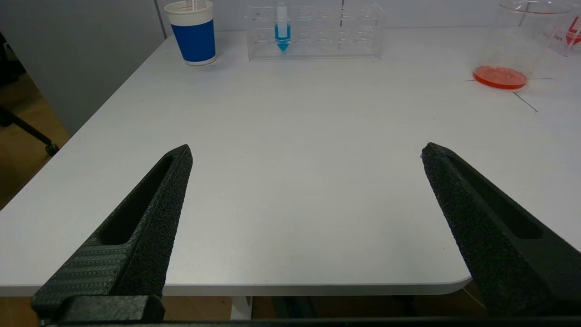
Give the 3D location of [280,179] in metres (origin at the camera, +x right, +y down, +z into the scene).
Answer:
(-0.007, 0.018, 0.298)

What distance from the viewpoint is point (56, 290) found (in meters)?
0.063

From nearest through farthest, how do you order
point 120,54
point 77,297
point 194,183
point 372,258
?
point 77,297 → point 372,258 → point 194,183 → point 120,54

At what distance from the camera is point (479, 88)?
425 millimetres

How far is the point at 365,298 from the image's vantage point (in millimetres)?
240

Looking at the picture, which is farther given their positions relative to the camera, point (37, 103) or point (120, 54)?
point (37, 103)

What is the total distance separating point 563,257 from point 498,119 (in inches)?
14.28

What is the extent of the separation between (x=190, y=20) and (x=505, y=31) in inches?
18.06

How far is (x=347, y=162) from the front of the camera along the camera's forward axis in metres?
0.312

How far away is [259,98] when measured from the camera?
0.425 m

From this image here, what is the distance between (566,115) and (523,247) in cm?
42.3

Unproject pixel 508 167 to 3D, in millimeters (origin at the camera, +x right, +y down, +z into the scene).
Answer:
(226, 7, 297)

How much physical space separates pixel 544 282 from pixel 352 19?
663 mm

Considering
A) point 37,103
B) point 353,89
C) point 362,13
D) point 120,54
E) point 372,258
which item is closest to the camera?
point 372,258

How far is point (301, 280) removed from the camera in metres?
0.215

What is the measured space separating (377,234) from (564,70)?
1.533 feet

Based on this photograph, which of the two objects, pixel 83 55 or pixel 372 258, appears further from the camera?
pixel 83 55

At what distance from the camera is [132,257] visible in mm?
72

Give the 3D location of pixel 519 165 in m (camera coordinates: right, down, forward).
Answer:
(0.238, 0.005, 0.298)

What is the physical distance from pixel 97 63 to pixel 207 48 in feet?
1.595

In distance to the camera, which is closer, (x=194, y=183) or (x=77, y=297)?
(x=77, y=297)

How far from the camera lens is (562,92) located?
15.99 inches

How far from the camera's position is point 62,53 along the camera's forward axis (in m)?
0.790
